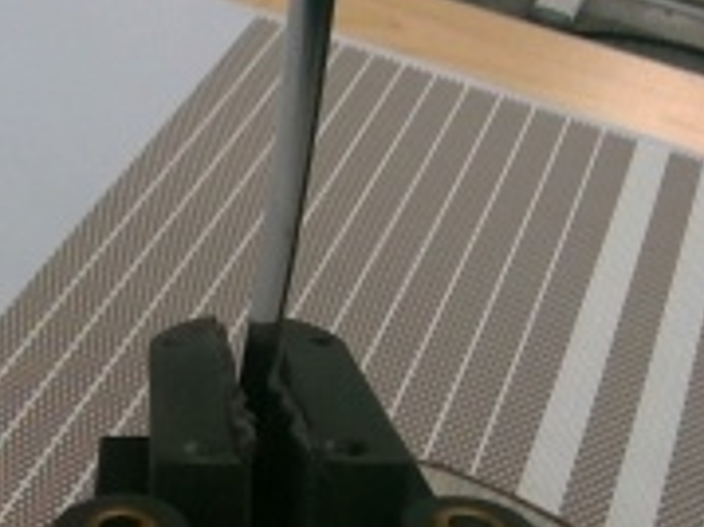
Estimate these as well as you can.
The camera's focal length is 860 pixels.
Estimate depth: point <619, 422>. Round it. -> approx. 26 centimeters
Estimate depth: point <662, 485>. Round it. -> approx. 24 centimeters
Estimate depth: point <501, 33>. Round it. -> approx. 41 centimeters
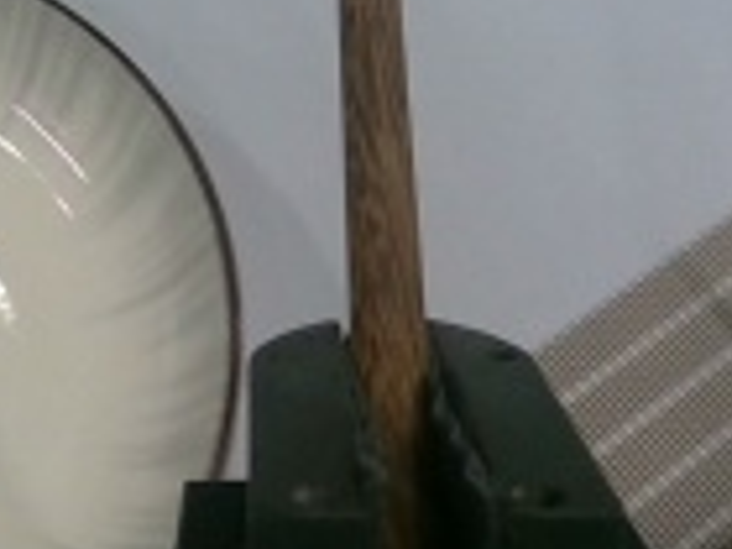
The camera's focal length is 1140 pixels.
Estimate depth: point <243, 101>. Round it. -> approx. 27 centimeters
Estimate depth: point <264, 81>. Round it. -> approx. 27 centimeters
Estimate depth: point <467, 264>. Round it. -> approx. 26 centimeters
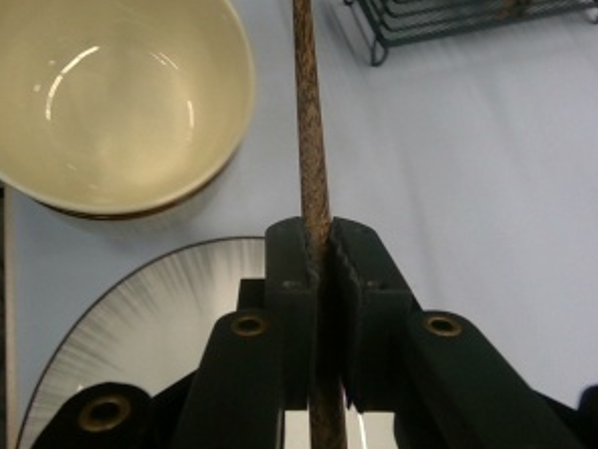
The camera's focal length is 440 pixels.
Estimate depth: point <19, 43>. Round it. -> approx. 19 centimeters
Estimate depth: point <558, 59>. Round it. -> approx. 33 centimeters
Estimate depth: point <73, 114>. Round it. -> approx. 22 centimeters
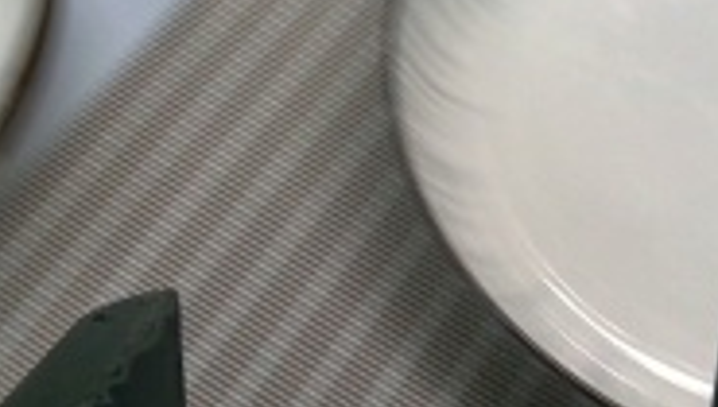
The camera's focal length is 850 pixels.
Estimate depth: point <506, 60>. Round it. -> approx. 21 centimeters
Estimate depth: point <98, 211>. Round it. -> approx. 20 centimeters
Estimate depth: point <522, 21>. Round it. -> approx. 22 centimeters
